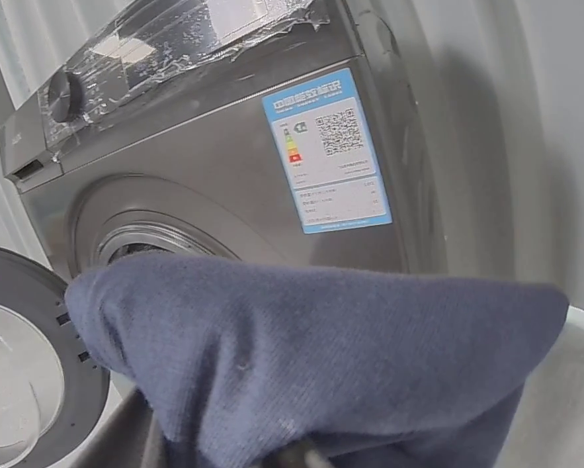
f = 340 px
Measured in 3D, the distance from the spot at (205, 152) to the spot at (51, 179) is 11 in.
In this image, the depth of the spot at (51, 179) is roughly 16 in.
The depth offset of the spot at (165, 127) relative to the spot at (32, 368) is -7 in.
